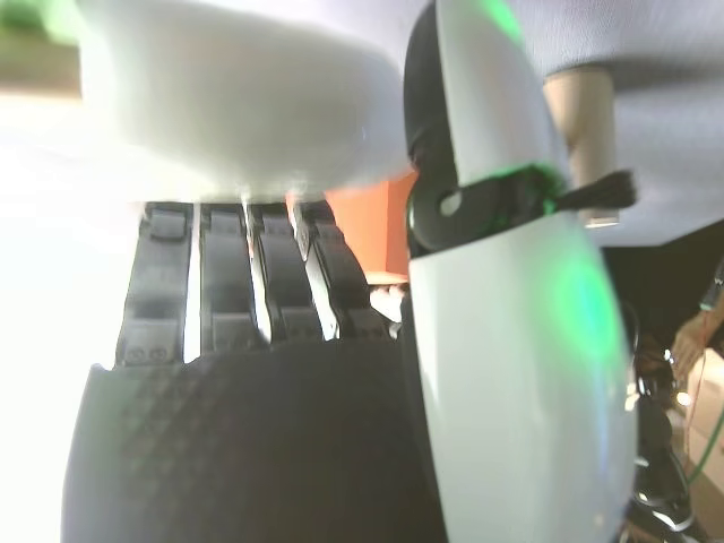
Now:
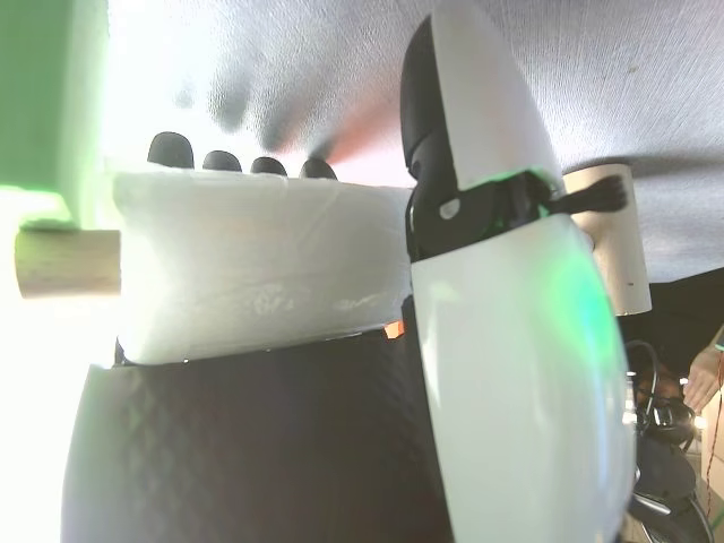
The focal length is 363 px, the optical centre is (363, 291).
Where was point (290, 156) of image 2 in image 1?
hidden
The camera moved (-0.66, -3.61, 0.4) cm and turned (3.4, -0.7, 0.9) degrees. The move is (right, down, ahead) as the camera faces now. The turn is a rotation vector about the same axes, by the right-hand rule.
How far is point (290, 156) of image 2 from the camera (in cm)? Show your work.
In image 1: hidden, so can't triangulate
Estimated depth ≈ 13.8 cm
